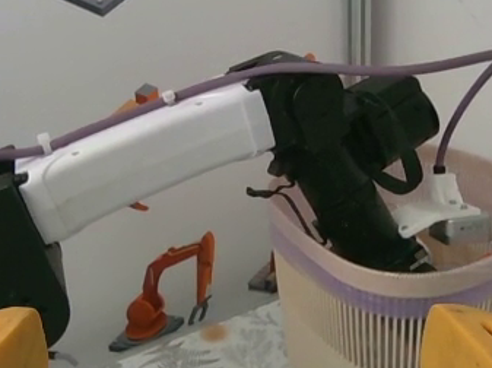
Straight-line distance, gripper fingertips to the bin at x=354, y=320?
1) 241mm
2) 383mm
2
